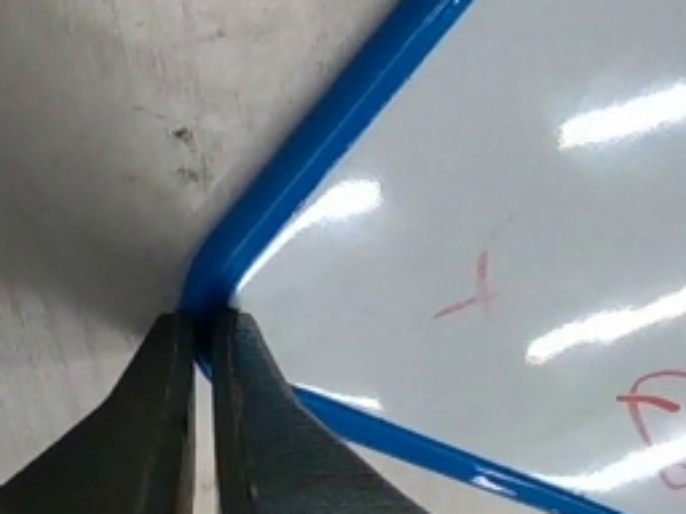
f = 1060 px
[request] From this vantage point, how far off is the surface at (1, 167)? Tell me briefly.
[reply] Looking through the camera, the surface at (1, 167) is about 12.3 cm away.
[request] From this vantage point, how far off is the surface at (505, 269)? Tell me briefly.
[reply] Looking through the camera, the surface at (505, 269) is about 17.1 cm away.
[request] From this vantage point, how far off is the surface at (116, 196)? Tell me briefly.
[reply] Looking through the camera, the surface at (116, 196) is about 13.3 cm away.
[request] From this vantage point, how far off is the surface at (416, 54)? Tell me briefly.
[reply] Looking through the camera, the surface at (416, 54) is about 13.7 cm away.
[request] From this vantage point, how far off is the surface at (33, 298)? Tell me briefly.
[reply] Looking through the camera, the surface at (33, 298) is about 13.8 cm away.
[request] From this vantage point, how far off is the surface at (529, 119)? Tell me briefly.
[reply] Looking through the camera, the surface at (529, 119) is about 15.1 cm away.
